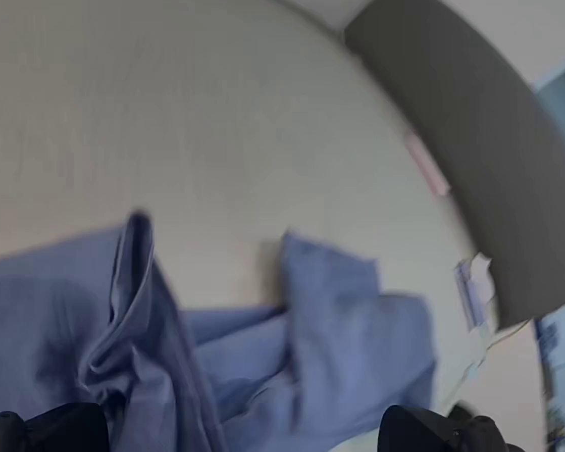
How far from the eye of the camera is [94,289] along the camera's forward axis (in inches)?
4.78

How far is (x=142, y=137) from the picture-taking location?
200mm

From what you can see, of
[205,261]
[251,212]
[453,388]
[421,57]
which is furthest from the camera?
[421,57]

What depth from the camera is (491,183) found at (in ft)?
2.668

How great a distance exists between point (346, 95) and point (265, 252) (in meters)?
0.535

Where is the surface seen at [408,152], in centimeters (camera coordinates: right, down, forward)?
(35.8, -21.6, 76.8)

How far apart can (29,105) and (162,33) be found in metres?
0.218

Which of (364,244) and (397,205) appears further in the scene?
(397,205)

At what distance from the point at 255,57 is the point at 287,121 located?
0.153 m

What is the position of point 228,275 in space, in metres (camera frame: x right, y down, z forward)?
(-0.037, 0.034, 0.192)

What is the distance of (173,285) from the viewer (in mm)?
162

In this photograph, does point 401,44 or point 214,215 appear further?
point 401,44

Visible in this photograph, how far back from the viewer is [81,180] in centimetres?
15.2

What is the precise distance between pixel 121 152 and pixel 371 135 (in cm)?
52.4

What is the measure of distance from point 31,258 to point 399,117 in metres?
1.137

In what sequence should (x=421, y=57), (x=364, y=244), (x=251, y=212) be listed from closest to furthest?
(x=251, y=212) → (x=364, y=244) → (x=421, y=57)

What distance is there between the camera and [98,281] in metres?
0.125

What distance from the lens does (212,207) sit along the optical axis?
21.2 cm

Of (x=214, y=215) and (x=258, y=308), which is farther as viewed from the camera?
(x=214, y=215)

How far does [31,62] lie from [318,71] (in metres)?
0.545

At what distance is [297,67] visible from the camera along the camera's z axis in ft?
1.675

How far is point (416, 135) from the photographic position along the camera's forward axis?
1.024 meters

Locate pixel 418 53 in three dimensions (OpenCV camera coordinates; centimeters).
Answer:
(57.4, -72.9, 99.7)
